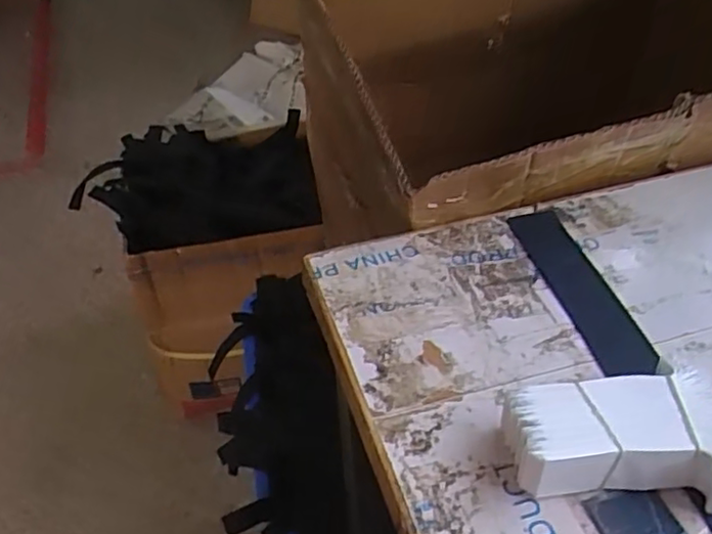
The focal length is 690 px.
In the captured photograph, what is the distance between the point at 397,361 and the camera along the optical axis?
1.409 feet

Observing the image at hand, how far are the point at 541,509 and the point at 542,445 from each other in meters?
0.037

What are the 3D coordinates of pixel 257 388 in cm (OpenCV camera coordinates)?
(-13.8, 16.9, 95.7)

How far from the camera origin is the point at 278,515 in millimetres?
794

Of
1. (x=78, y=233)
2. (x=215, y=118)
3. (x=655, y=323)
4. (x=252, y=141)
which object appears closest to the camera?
(x=655, y=323)

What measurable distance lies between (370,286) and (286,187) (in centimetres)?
66.0

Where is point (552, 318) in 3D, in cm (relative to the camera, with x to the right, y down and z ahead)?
(13.1, 3.4, 45.7)

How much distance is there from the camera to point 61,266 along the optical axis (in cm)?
169.2

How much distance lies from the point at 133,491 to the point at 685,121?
104.1 cm

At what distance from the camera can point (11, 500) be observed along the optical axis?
1.166 metres

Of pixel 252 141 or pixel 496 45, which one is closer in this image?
pixel 496 45

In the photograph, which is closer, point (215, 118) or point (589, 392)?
point (589, 392)

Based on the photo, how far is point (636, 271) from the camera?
0.484m

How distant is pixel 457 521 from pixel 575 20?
0.703 metres

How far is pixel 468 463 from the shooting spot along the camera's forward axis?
37.4 centimetres

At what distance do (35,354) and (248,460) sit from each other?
2.797 ft

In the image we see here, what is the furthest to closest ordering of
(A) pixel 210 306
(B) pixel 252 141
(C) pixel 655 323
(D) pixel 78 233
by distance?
(D) pixel 78 233, (B) pixel 252 141, (A) pixel 210 306, (C) pixel 655 323

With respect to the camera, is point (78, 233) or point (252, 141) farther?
point (78, 233)

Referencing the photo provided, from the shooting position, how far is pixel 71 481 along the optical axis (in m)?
1.200

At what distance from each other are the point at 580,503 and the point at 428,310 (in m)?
0.158

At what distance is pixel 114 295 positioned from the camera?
1.586m

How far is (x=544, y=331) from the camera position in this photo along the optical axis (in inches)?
17.53

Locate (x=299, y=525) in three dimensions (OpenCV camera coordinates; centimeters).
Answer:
(-6.6, 30.0, 79.6)
